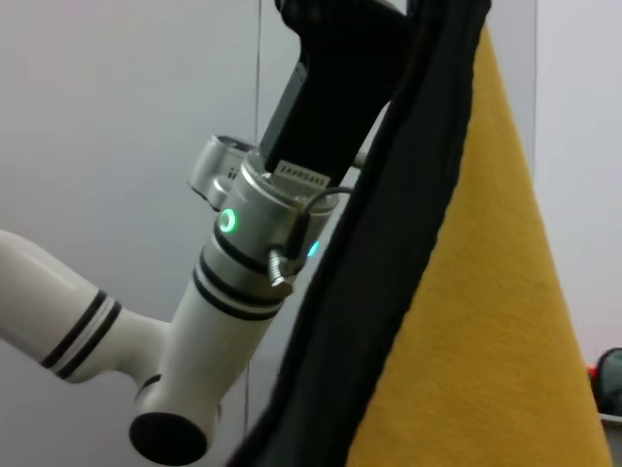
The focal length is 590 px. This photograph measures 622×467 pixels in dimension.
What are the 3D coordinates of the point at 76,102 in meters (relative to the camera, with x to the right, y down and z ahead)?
(-0.270, -0.149, 0.667)

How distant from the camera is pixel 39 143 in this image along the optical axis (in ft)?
2.139

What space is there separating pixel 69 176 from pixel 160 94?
140 millimetres

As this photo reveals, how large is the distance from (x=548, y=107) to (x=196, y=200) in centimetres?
51.8

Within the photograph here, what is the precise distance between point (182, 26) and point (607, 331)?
2.067ft

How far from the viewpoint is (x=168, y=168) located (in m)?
0.691

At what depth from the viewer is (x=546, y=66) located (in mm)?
861

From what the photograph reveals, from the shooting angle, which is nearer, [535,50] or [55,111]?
[55,111]

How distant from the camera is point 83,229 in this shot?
2.163 ft

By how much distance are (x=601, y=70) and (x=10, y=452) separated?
32.61 inches

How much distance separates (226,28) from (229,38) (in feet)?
0.040

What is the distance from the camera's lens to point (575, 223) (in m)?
0.784

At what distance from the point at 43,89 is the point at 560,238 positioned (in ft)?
2.205

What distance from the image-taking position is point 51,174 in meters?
0.653

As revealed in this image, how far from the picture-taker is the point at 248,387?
2.304 feet

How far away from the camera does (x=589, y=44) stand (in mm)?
792

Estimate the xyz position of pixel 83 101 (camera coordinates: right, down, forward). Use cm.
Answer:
(-26.4, -15.1, 66.9)

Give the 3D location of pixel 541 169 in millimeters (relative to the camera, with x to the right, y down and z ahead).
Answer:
(322, -95, 852)

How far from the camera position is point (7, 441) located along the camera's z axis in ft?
2.025
